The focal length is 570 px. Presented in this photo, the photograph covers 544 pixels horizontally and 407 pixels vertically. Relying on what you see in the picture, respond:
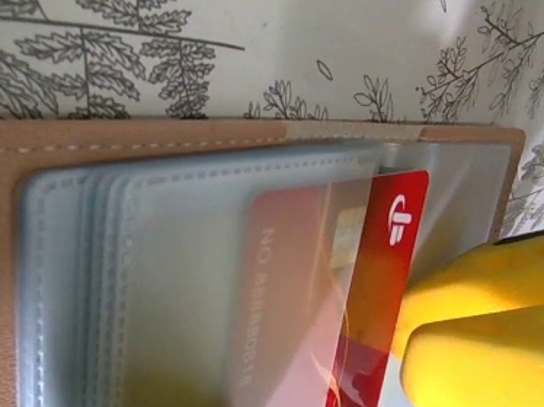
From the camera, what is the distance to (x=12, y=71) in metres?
0.063

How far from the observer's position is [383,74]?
0.391 ft

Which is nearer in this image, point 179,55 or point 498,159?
point 179,55

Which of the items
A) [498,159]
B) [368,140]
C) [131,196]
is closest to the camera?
[131,196]

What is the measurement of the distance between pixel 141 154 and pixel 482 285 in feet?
0.290

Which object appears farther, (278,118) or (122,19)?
(278,118)

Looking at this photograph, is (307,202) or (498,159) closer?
(307,202)

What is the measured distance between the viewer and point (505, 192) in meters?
0.164

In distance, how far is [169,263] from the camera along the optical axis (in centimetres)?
7.1

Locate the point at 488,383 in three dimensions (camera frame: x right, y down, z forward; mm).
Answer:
(38, 32, 101)

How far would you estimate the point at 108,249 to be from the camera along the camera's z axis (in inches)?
2.53

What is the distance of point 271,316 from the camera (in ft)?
0.294

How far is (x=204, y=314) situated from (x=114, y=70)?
35mm

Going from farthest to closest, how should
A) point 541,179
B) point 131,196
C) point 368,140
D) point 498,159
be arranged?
point 541,179 > point 498,159 > point 368,140 > point 131,196

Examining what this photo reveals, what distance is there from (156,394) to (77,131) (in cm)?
3.7

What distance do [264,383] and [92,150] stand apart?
0.050m

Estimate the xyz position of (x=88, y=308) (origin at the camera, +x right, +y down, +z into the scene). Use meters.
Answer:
(-0.022, 0.013, 0.066)

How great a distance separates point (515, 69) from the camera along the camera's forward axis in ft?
0.556

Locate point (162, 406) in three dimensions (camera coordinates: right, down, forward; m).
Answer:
(-0.015, 0.029, 0.077)

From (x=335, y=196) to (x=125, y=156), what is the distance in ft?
0.125

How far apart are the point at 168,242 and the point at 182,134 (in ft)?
0.049

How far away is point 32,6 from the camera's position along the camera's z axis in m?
0.063

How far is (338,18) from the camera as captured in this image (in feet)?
0.340
